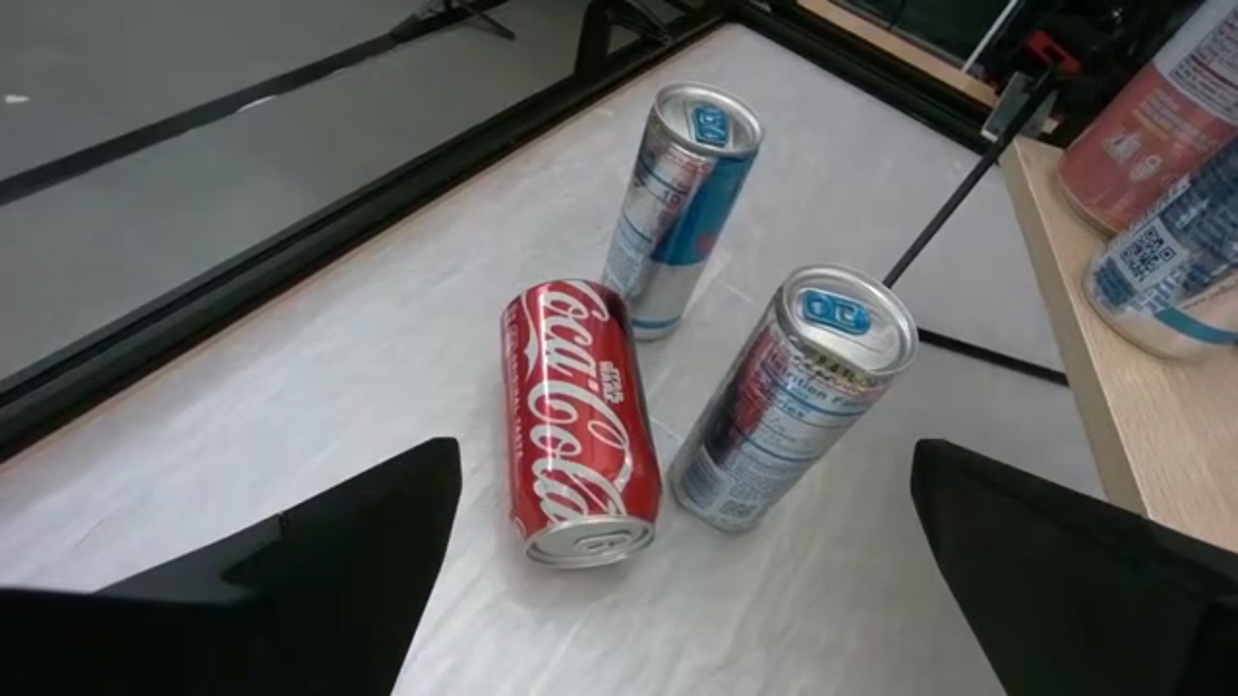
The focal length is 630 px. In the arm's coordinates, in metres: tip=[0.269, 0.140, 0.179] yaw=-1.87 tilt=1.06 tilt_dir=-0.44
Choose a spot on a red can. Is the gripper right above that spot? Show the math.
Red can: at (583, 461)
Spot straight below the gripper: (539, 690)
Error right in the image ≈ 0.002 m
Error up in the image ≈ 0.067 m
Image right, in the arm's axes = (cos(yaw), sin(yaw)) = (cos(-1.87), sin(-1.87)) = (-0.295, -0.956)
Image up, in the arm's axes = (-sin(yaw), cos(yaw)) = (0.956, -0.295)
Move = error right × image right + error up × image up = 0.002 × (-0.295, -0.956) + 0.067 × (0.956, -0.295) = (0.063, -0.022) m
Target = tip + move = (0.269, 0.140) + (0.063, -0.022) = (0.332, 0.118) m
Distance to move = √(0.063² + (-0.022)²) = 0.067 m
Lined up (within 0.02 m)? 0.067 ≥ 0.02, so no
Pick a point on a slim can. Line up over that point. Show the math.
Slim can: at (1163, 273)
Spot straight below the gripper: (539, 690)
Error right in the image ≈ 0.179 m
Error up in the image ≈ 0.100 m
Image right, in the arm's axes = (cos(yaw), sin(yaw)) = (cos(-1.87), sin(-1.87)) = (-0.295, -0.956)
Image up, in the arm's axes = (-sin(yaw), cos(yaw)) = (0.956, -0.295)
Move = error right × image right + error up × image up = 0.179 × (-0.295, -0.956) + 0.100 × (0.956, -0.295) = (0.043, -0.201) m
Target = tip + move = (0.269, 0.140) + (0.043, -0.201) = (0.312, -0.061) m
Distance to move = √(0.043² + (-0.201)²) = 0.206 m
Lined up before the move (within 0.02 m)? 0.206 ≥ 0.02, so no
